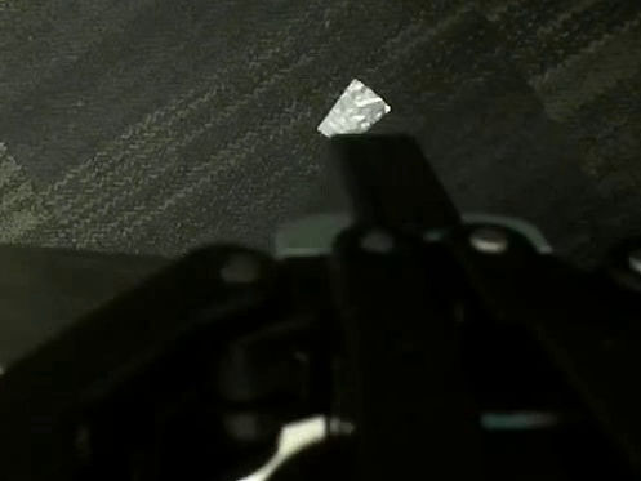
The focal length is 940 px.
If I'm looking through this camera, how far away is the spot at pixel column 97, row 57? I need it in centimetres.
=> 96 cm or so.
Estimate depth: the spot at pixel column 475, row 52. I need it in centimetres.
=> It's about 91 cm away.
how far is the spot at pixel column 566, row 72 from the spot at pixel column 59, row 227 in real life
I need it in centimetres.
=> roughly 55 cm
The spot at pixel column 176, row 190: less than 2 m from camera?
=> yes
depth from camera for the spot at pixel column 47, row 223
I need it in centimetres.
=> Somewhere near 102 cm.
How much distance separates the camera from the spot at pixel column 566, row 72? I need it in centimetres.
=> Somewhere near 90 cm.
